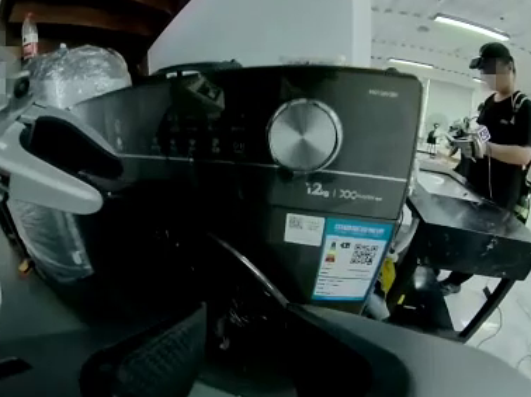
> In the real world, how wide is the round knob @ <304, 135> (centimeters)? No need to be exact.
Roughly 6 centimeters.
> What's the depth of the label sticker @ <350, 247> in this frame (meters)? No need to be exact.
Roughly 0.21 meters.
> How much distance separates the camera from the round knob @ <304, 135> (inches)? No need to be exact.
Roughly 7 inches.
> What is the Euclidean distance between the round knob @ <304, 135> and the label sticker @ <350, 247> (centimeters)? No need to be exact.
Roughly 13 centimeters.
